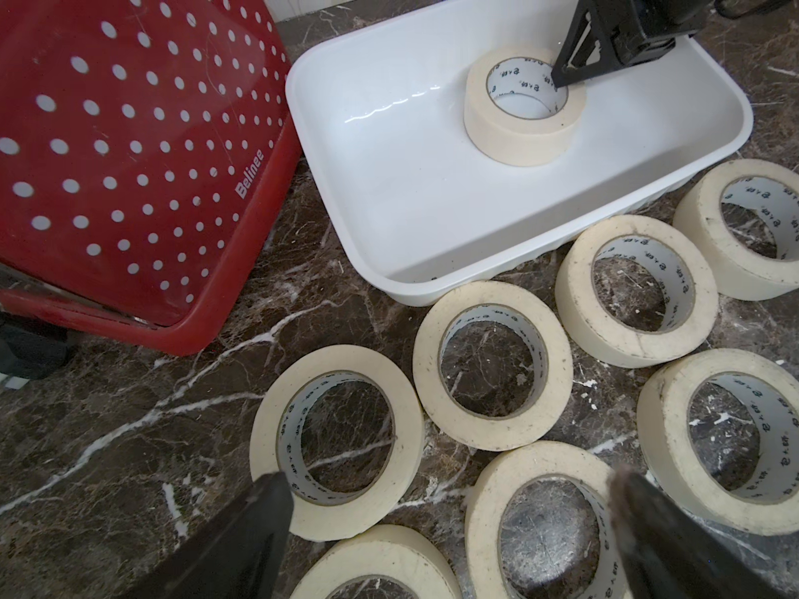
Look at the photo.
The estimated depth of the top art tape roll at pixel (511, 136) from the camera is 31.0cm.
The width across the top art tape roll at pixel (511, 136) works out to 11.0cm.
